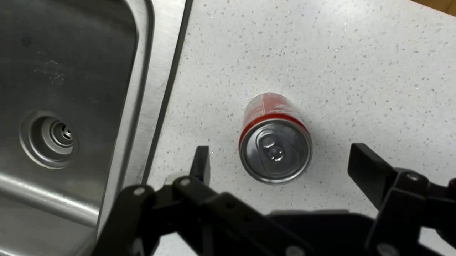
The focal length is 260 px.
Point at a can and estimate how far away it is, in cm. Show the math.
Pixel: (274, 139)
Edges: (241, 132), (311, 145)
Span in pixels = √((311 − 241)² + (145 − 132)²) = 71 px
Physical span ≈ 5.3 cm
Depth = focal length × physical span / span in pixels = 260 × 5.3 / 71 = 19.4 cm
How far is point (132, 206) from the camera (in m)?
0.098
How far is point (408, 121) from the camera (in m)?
0.280
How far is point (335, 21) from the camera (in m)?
0.259
